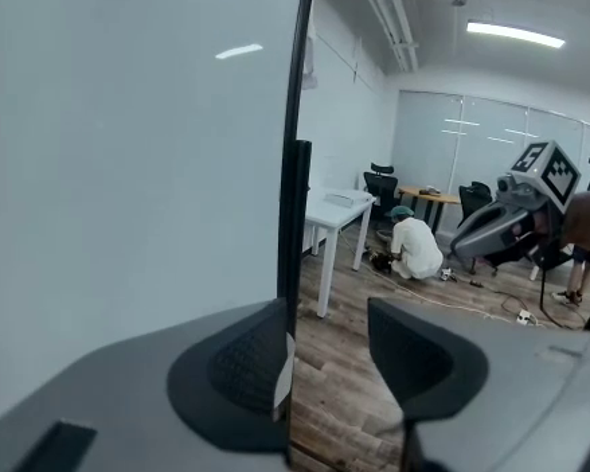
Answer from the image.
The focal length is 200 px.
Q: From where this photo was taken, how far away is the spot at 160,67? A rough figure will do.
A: That's 0.09 meters.
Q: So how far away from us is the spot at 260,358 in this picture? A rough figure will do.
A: 0.08 meters, roughly.
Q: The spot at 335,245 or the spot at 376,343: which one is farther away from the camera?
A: The farther one is the spot at 335,245.
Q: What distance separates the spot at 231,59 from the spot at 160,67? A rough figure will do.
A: Best guess: 0.06 meters.
